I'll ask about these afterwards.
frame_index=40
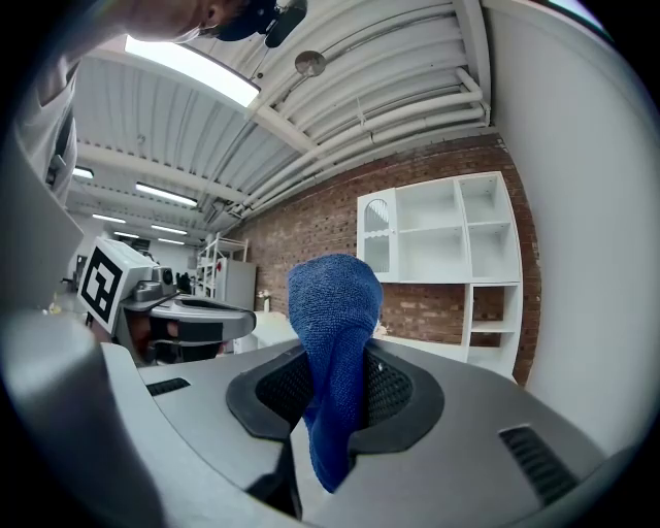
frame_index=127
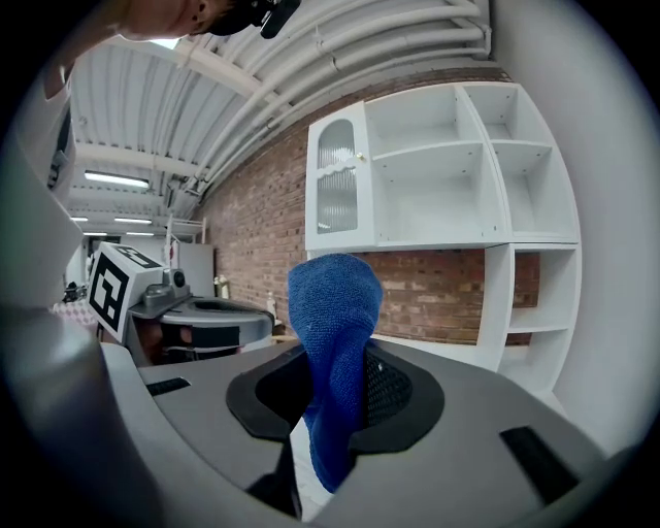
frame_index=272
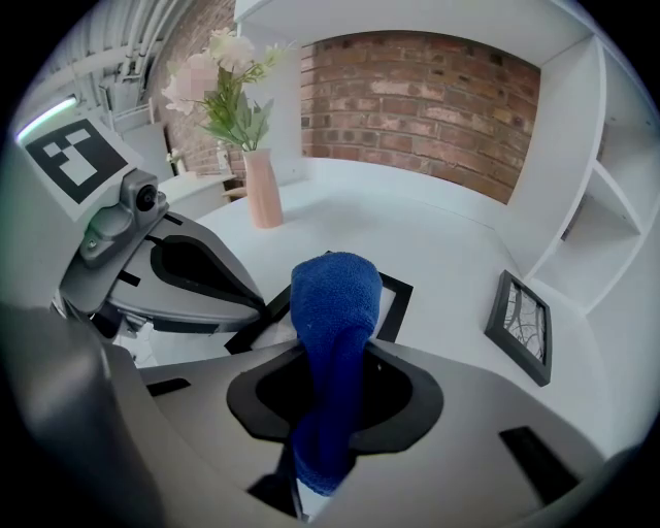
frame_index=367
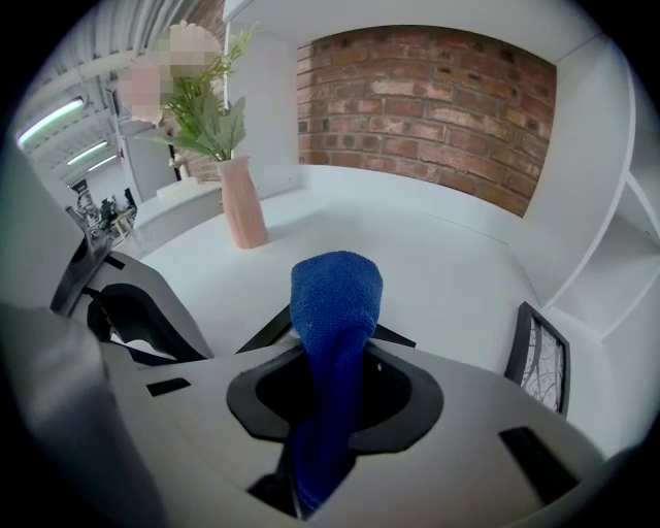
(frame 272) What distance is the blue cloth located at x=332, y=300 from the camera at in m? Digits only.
0.094
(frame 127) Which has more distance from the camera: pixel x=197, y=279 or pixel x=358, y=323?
pixel x=197, y=279
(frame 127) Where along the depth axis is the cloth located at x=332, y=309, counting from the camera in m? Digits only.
0.088
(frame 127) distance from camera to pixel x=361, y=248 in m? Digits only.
0.547
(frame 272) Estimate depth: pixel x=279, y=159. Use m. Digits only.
0.434
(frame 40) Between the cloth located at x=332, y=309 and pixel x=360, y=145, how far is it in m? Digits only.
1.604
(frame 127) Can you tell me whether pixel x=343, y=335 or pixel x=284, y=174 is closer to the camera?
pixel x=343, y=335
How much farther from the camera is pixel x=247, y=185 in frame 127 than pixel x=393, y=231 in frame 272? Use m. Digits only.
1.211
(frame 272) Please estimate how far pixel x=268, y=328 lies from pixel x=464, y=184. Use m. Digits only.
0.609
